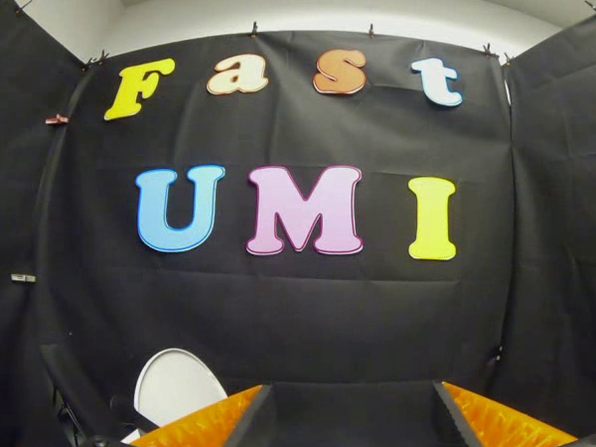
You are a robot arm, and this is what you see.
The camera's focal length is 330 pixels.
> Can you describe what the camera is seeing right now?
The view faces black fabric hung up like a backdrop, with colorful cut-out letters spelling "Fast UMI" across it. A pale rounded object stands at the lower left, and two orange gripper fingers reach in from the bottom of the picture. A strip of white wall and ceiling shows above the cloth.
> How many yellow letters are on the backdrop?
Two yellow letters.
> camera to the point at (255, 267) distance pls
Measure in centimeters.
roughly 98.2cm
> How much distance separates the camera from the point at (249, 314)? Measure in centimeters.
roughly 95.4cm
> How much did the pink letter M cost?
I can't tell the price of the letter from a photo.
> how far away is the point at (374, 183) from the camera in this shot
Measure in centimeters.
roughly 103.2cm
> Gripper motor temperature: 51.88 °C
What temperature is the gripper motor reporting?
51.88 °C
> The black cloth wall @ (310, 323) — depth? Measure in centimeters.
roughly 94.1cm
